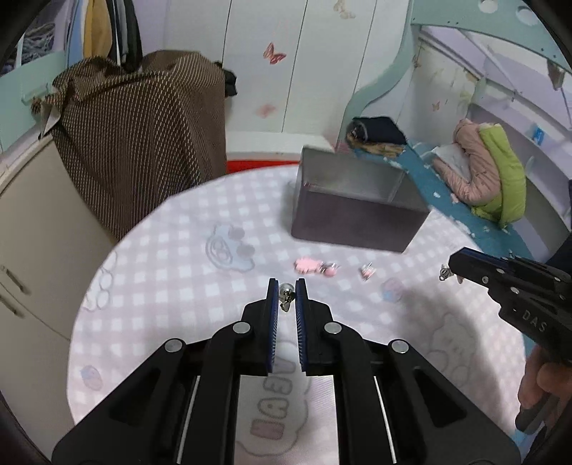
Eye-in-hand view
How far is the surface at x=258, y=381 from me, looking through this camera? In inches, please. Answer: About 5 inches.
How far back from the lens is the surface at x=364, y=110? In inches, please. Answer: Maybe 47 inches.
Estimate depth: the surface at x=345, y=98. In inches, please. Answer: It's roughly 45 inches from the lens.
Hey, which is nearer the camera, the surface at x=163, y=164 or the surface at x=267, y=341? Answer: Closer: the surface at x=267, y=341
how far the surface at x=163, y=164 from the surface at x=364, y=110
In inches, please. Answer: ~48 inches
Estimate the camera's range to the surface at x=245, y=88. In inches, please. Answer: Roughly 40 inches from the viewpoint.
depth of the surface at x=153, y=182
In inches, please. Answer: It's roughly 20 inches from the lens.
